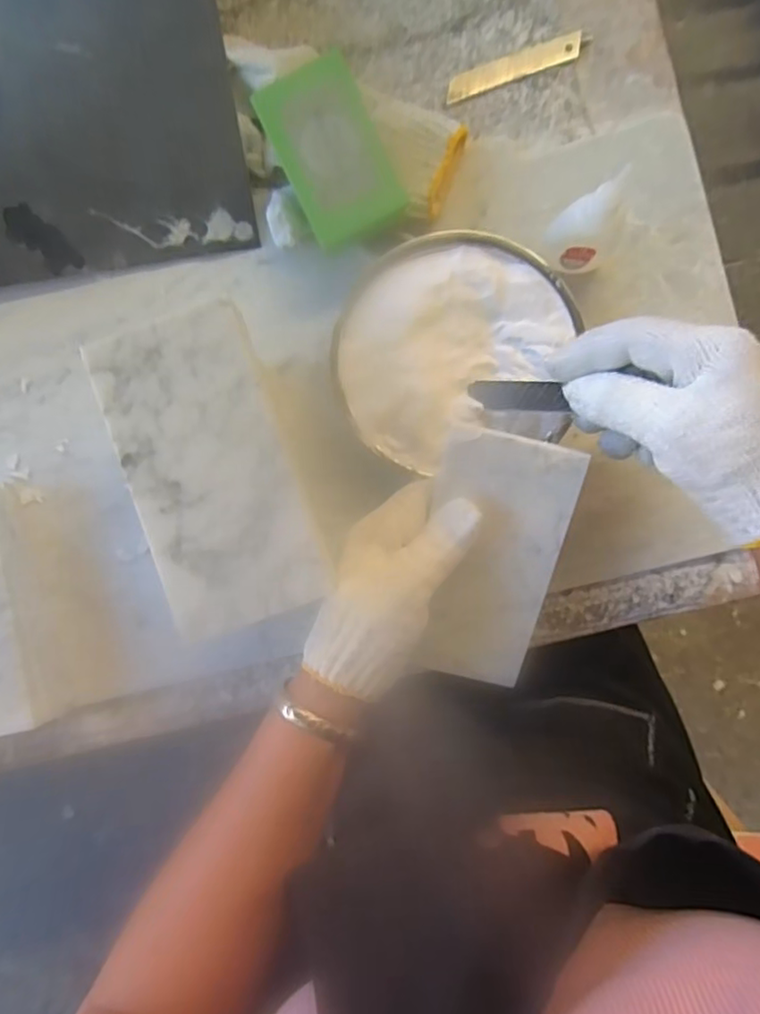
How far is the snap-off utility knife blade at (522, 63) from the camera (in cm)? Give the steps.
Opposite edges: (447, 91), (583, 41)
True span ≈ 9.9 cm
Apparent span = √((583 − 447)² + (91 − 41)²) = 145 px
Focal length ≈ 600 px
Distance = focal length × true span ÷ apparent span = 600 × 9.9 ÷ 145 = 41.0 cm
